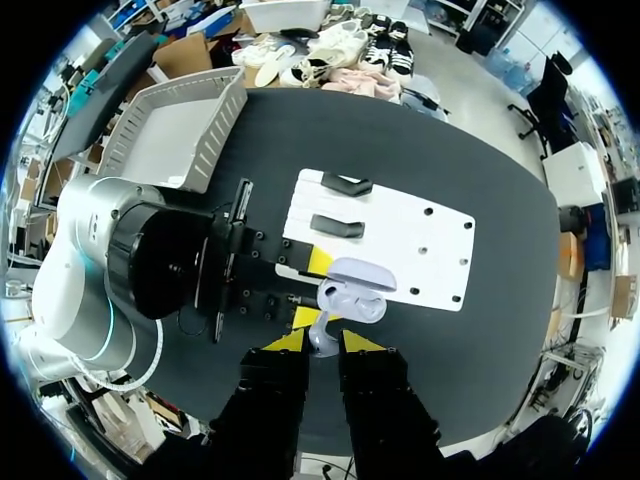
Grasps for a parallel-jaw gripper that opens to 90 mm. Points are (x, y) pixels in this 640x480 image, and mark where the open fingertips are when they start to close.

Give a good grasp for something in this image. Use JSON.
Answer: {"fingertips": [[332, 244], [339, 214]]}

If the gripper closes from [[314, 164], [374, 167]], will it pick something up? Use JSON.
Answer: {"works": false, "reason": "misses"}

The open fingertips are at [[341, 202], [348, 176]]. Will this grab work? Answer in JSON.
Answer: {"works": true}

